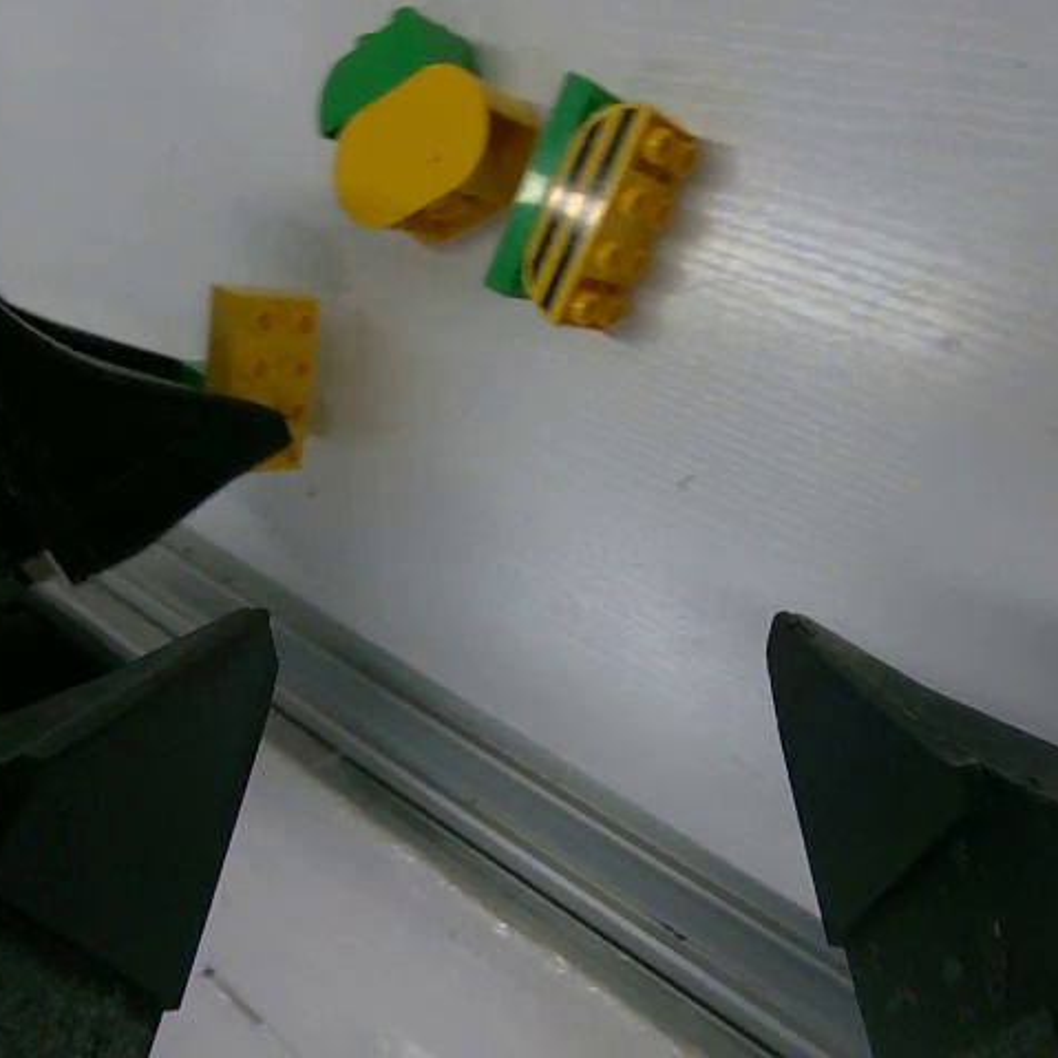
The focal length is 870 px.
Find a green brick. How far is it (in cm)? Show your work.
Location: (584, 98)
Endpoints: (495, 291), (593, 83)
Size in the image = sqrt((593 - 495)^2 + (291 - 83)^2) = 230 px
Physical size: about 6.2 cm
Distance from the camera = focal length * physical size / size in the image = 870 * 6.2 / 230 = 23.5 cm
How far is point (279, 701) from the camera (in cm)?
39.1
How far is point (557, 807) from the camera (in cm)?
31.5
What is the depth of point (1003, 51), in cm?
21.0
